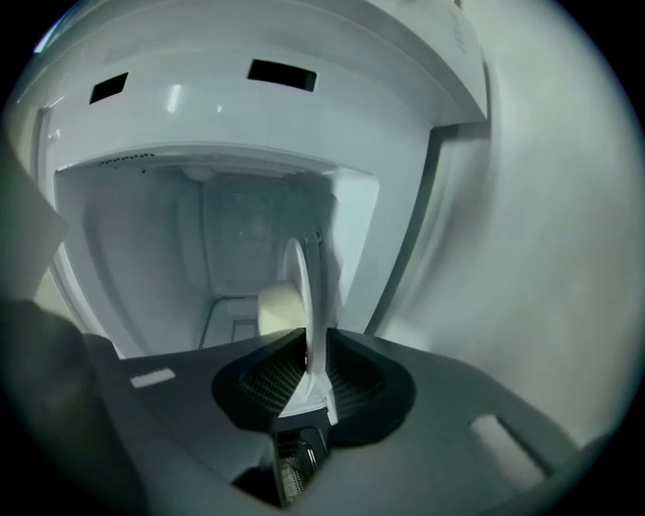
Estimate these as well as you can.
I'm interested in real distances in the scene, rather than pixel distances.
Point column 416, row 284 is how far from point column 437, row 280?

Close to 1.7 centimeters.

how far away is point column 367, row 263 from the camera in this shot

8.7 centimeters.

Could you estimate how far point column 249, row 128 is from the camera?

Estimated at 4.2 centimeters.

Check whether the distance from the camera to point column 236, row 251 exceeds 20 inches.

no

